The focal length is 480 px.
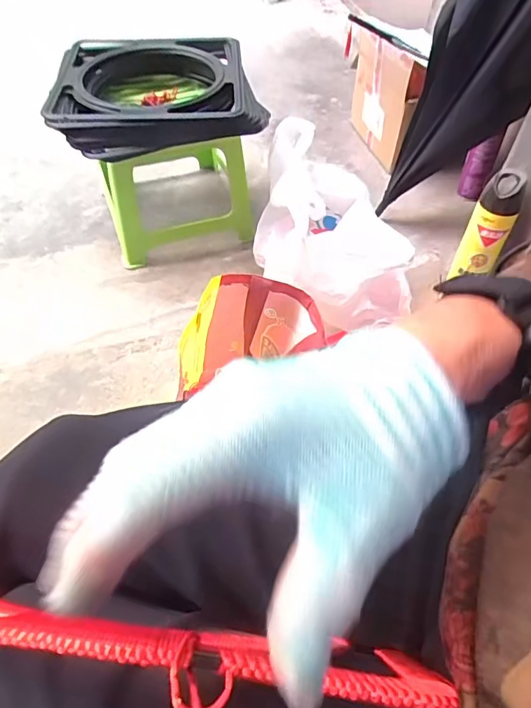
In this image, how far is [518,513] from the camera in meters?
0.213

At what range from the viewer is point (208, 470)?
0.149 metres

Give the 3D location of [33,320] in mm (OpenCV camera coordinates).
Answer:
(-527, -77, 1083)

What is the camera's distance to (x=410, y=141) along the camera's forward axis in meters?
1.001

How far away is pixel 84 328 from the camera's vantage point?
3.704 ft

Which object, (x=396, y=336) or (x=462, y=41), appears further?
(x=462, y=41)

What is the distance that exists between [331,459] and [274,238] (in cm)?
81.1

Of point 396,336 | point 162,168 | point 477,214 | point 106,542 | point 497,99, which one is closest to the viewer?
point 106,542

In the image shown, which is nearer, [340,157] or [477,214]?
[477,214]

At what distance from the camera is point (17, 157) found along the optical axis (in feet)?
4.185

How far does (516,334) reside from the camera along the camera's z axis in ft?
0.674

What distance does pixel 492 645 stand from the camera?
0.610ft

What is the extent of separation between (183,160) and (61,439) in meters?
1.051

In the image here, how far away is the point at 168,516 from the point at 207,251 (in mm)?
965

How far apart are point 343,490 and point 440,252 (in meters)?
0.981

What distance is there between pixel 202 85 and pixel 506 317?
0.945 m

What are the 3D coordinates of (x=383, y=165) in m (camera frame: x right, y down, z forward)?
(0.311, -0.497, 1.258)

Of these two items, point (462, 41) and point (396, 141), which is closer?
point (462, 41)

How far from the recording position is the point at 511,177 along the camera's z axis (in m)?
0.727

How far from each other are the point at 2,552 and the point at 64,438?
9.2 cm

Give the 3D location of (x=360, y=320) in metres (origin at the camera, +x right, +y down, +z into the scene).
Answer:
(0.161, -0.057, 0.813)

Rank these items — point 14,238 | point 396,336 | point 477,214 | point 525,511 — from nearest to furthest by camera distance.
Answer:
point 396,336, point 525,511, point 477,214, point 14,238

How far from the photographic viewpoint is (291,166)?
31.78 inches
